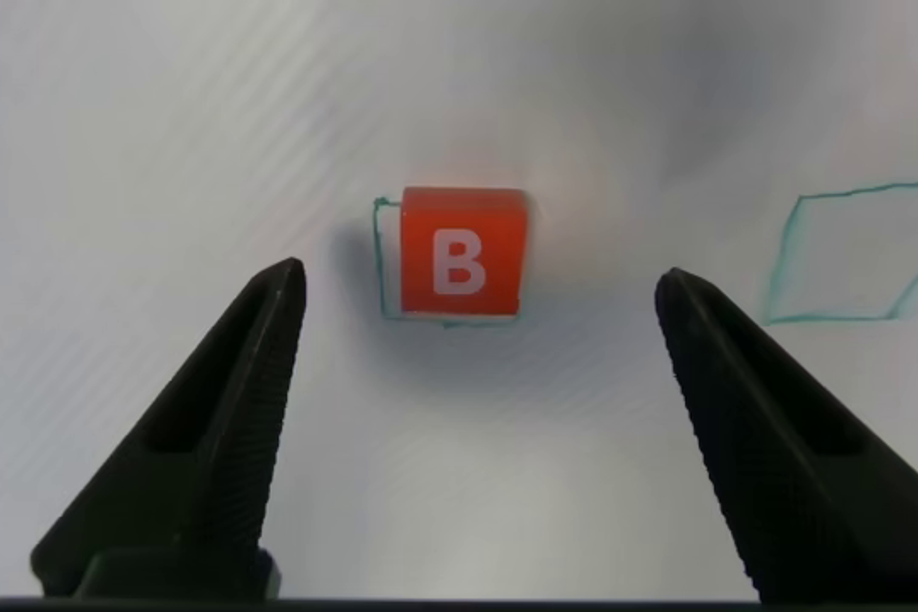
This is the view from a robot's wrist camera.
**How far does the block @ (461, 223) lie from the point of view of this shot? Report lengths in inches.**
5.1 in

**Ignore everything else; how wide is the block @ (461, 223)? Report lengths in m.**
0.030 m

